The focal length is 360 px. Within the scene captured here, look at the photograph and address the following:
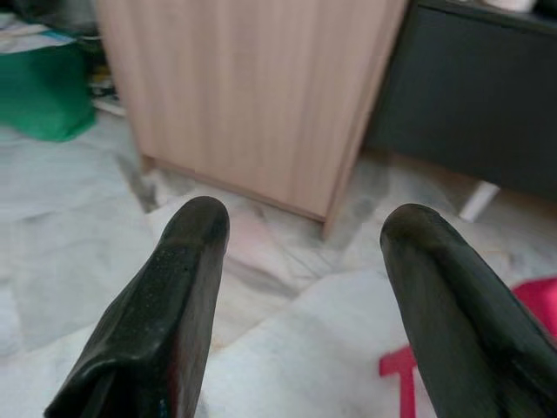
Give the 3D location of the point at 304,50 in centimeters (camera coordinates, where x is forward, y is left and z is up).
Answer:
(60.0, -4.2, 26.5)

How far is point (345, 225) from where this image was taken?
967mm

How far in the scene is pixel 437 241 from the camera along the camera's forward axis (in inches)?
3.13

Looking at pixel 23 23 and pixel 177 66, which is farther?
pixel 23 23

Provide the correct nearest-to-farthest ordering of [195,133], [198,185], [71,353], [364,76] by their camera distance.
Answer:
[364,76], [71,353], [195,133], [198,185]

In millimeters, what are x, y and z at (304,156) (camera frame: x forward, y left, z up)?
(762, -52, 107)

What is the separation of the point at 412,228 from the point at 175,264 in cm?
6.0

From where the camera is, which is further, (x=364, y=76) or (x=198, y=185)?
(x=198, y=185)

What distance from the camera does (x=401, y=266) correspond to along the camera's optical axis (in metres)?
0.092

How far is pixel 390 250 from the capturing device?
101mm

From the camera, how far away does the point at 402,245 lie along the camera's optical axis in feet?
0.306

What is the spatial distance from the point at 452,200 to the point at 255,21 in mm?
800

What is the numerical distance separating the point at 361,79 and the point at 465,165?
0.394 m

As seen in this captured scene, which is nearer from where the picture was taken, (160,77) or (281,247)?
(160,77)

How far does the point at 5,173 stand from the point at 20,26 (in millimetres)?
444

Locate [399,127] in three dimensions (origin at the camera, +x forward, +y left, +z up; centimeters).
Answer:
(81.2, -27.6, 18.1)

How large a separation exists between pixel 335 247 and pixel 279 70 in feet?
1.550

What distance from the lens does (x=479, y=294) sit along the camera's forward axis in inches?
2.48

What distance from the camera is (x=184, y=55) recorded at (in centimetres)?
69.2

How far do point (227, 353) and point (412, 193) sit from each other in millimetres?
710

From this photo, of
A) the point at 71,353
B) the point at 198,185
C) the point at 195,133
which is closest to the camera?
the point at 71,353

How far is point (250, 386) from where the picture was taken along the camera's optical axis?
681mm

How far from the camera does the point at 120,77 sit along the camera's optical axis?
0.793 m
